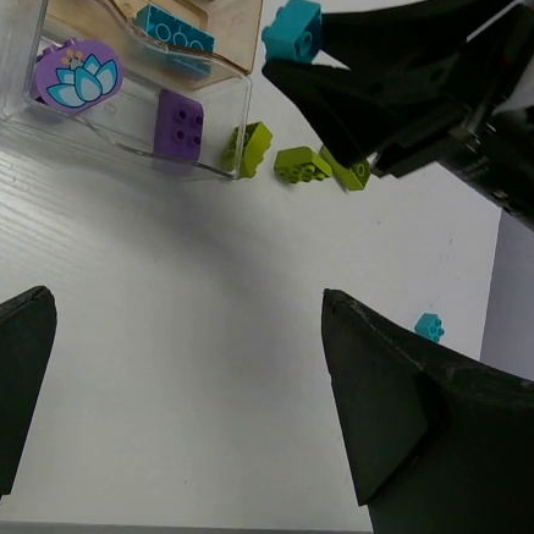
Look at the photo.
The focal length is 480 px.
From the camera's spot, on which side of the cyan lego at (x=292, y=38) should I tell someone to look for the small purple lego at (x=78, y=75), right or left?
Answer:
Left
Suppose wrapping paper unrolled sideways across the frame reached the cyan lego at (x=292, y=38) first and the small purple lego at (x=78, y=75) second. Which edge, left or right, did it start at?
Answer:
Right
